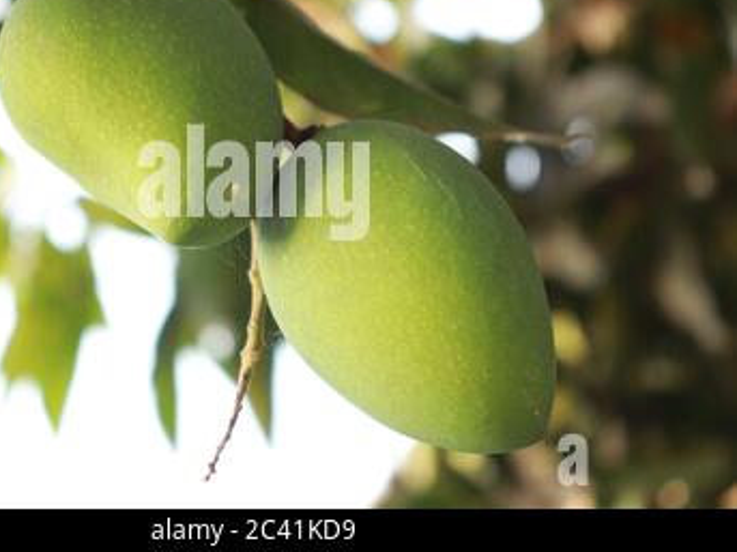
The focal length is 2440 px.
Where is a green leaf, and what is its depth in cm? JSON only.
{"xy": [349, 74], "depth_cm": 79.2}
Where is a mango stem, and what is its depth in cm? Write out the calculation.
Position in the image: (248, 346)
Edge pixels: (207, 482), (256, 224)
Size in pixels = √((256 − 207)² + (482 − 224)²) = 263 px
Actual size ≈ 7.4 cm
Depth = focal length × actual size ÷ size in pixels = 2440 × 7.4 ÷ 263 = 68.7 cm
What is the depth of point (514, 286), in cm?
64.9
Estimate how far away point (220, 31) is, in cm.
65.2
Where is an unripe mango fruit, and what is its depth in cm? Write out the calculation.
Position in the image: (417, 297)
Edge pixels: (319, 134), (516, 447)
Size in pixels = √((516 − 319)² + (447 − 134)²) = 370 px
Actual size ≈ 9.8 cm
Depth = focal length × actual size ÷ size in pixels = 2440 × 9.8 ÷ 370 = 64.6 cm
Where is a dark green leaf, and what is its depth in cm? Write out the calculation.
Position in the image: (207, 310)
Edge pixels: (175, 439), (215, 248)
Size in pixels = √((215 − 175)² + (439 − 248)²) = 195 px
Actual size ≈ 7.6 cm
Depth = focal length × actual size ÷ size in pixels = 2440 × 7.6 ÷ 195 = 95.1 cm
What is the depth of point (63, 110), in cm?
64.9
